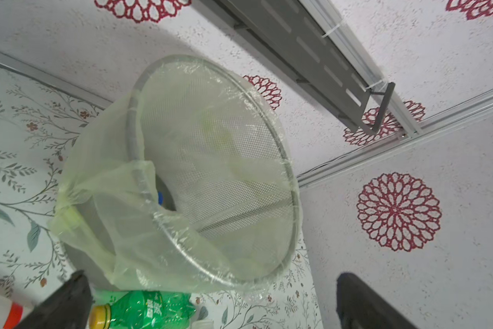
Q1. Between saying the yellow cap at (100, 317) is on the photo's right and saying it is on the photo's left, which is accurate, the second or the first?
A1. the second

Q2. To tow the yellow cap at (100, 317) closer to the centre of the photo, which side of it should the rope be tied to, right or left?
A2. right

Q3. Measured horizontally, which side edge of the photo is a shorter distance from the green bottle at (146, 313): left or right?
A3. left

